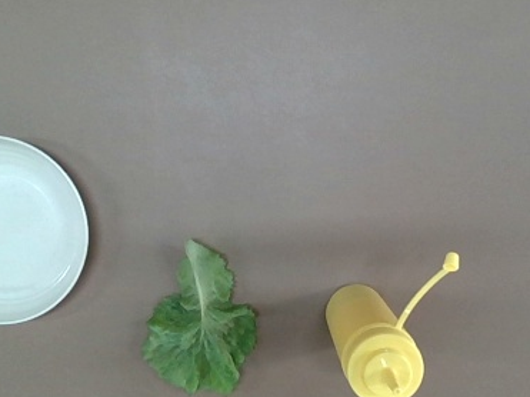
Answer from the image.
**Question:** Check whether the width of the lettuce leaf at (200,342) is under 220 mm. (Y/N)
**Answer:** Y

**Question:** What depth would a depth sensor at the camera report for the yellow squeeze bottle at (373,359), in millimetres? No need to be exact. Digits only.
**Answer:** 432

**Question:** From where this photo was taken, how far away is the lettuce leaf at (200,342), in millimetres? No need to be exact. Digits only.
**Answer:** 588

